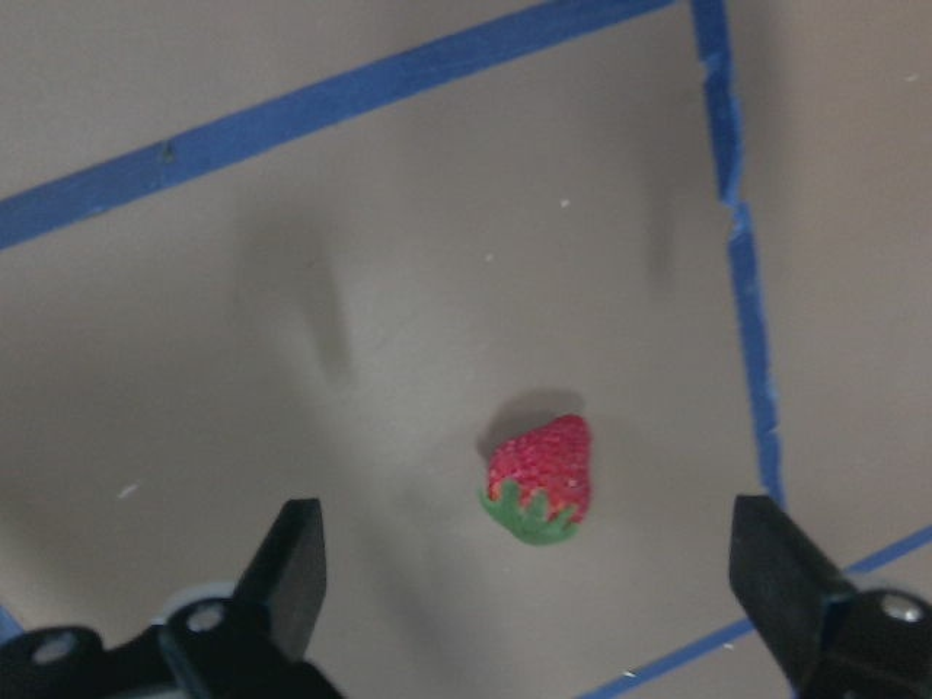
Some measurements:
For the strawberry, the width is 3.2 centimeters.
